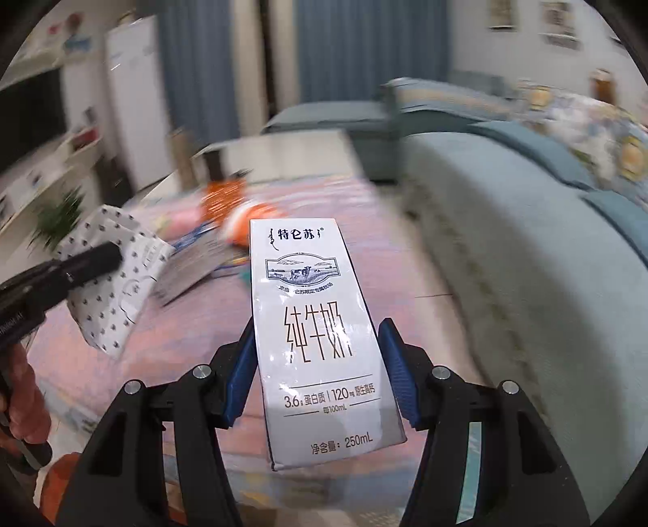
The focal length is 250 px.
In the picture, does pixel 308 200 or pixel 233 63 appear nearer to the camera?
pixel 308 200

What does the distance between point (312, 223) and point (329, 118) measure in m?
1.296

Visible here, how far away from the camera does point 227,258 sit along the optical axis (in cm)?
33.9

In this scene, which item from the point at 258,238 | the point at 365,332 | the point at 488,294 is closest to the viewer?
the point at 365,332

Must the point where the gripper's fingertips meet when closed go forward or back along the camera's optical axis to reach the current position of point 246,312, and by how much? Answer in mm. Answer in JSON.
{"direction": "forward", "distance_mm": 163}

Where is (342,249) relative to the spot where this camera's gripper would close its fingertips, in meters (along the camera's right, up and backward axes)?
(0.010, 0.045, -0.016)

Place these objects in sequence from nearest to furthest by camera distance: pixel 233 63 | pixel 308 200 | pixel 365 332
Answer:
pixel 365 332
pixel 308 200
pixel 233 63

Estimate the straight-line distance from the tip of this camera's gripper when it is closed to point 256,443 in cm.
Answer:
14.3

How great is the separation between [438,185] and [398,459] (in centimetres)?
84.3

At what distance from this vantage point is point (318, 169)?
65.2 centimetres

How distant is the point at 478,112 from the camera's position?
891 millimetres

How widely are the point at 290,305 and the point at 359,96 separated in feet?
7.845

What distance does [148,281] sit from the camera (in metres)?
0.128

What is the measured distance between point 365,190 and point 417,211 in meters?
0.623

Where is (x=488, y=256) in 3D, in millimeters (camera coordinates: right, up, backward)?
(417, 20, -532)

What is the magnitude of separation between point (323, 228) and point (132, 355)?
295 mm

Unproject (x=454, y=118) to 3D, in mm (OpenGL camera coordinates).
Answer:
(624, 692, -925)

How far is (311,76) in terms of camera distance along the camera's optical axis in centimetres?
177.9

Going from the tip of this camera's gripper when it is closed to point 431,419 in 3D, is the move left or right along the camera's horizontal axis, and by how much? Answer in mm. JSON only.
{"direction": "right", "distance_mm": 32}

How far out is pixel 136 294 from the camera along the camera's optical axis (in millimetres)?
123

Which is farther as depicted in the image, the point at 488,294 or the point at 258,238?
the point at 488,294

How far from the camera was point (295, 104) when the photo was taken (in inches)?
77.13

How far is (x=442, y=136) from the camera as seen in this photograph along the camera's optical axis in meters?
0.862

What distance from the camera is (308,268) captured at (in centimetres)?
12.7

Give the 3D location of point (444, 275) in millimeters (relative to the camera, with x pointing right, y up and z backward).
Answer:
(449, -44, -853)

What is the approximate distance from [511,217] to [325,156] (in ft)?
1.853

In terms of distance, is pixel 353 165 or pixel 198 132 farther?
pixel 198 132
